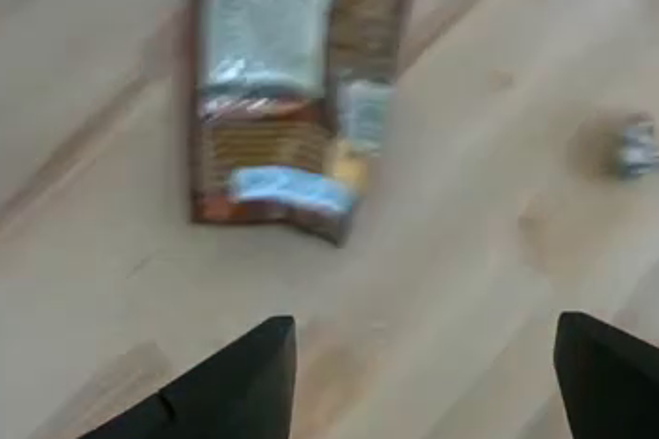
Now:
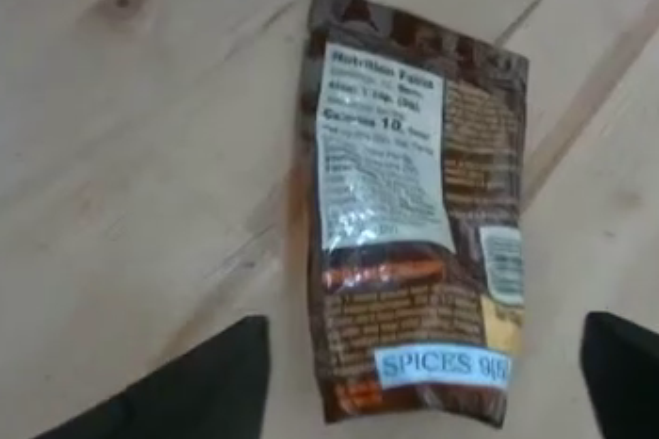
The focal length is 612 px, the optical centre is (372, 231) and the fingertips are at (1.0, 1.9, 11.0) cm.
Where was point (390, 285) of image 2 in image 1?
[259, 117]
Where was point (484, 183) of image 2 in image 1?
[365, 43]
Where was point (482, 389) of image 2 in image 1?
[323, 210]
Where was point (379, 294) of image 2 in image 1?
[249, 123]
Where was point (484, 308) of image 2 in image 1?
[339, 146]
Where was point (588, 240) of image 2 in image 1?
[455, 112]
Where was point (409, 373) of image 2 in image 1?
[263, 191]
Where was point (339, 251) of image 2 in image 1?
[219, 84]
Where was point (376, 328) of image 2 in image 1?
[242, 150]
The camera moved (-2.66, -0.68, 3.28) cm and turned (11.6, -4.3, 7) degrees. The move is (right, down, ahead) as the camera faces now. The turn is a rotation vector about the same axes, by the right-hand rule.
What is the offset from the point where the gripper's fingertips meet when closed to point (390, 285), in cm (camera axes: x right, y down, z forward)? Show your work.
Same point in image 1: (259, 117)
Lens distortion: small
With the camera's turn undone = (259, 117) rotated by (-11.6, 4.3, -7) degrees = (302, 254)
Shift in x = 302 − 390 = -88 px
Pixels from centre = 302 − 372 = -70 px
Depth = (focal length × move right − pixels from centre × move ahead) ÷ shift = (612 × (-2.66) − (-70) × 3.28) ÷ (-88) = (-1627.92 − (-229.6)) ÷ (-88) = -1398.32 ÷ (-88) = 15.9 cm
Right of the camera = (x − centre x) × depth ÷ focal length = (390 − 372) × 15.9 ÷ 612 = 0.5 cm
Down from the camera = (y − centre y) × depth ÷ focal length = (285 − 231) × 15.9 ÷ 612 = 1.4 cm
From the fingertips = (right, down, depth) − fingertips = (0.5, 1.4, 15.9) − (1.0, 1.9, 11.0) = (-0.5, -0.5, 4.9) cm
Is that point where the fingertips would close? no
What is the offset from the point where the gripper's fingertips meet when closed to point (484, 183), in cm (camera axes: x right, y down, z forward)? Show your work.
Same point in image 1: (365, 43)
Lens distortion: small
With the camera's turn undone = (365, 43) rotated by (-11.6, 4.3, -7) degrees = (396, 171)
Shift in x = 396 − 484 = -88 px
Pixels from centre = 396 − 372 = 24 px
Depth = (focal length × move right − pixels from centre × move ahead) ÷ shift = (612 × (-2.66) − 24 × 3.28) ÷ (-88) = (-1627.92 − 78.72) ÷ (-88) = -1706.64 ÷ (-88) = 19.4 cm
Right of the camera = (x − centre x) × depth ÷ focal length = (484 − 372) × 19.4 ÷ 612 = 3.6 cm
Down from the camera = (y − centre y) × depth ÷ focal length = (183 − 231) × 19.4 ÷ 612 = -1.5 cm
From the fingertips = (right, down, depth) − fingertips = (3.6, -1.5, 19.4) − (1.0, 1.9, 11.0) = (2.6, -3.4, 8.4) cm
Is that point where the fingertips would close? no
